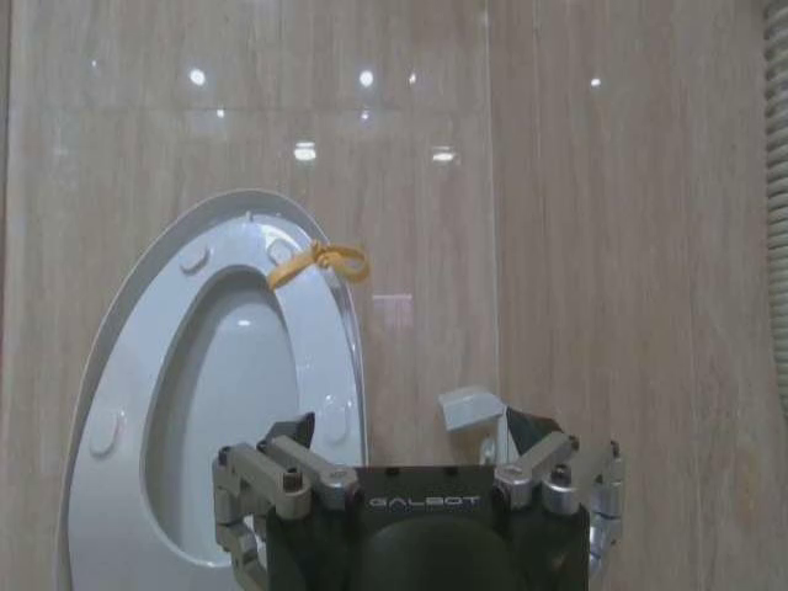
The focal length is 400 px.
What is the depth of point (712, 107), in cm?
34.4
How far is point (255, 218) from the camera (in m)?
0.661
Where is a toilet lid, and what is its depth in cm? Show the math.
Pixel: (203, 357)
Opposite edges: (81, 390), (362, 390)
Apparent size = 362 − 81 = 281 px
Actual size ≈ 40.4 cm
Distance = focal length × actual size / apparent size = 400 × 40.4 / 281 = 57.5 cm
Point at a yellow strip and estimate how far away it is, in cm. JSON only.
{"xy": [349, 264], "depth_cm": 62.1}
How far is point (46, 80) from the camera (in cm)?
90.2
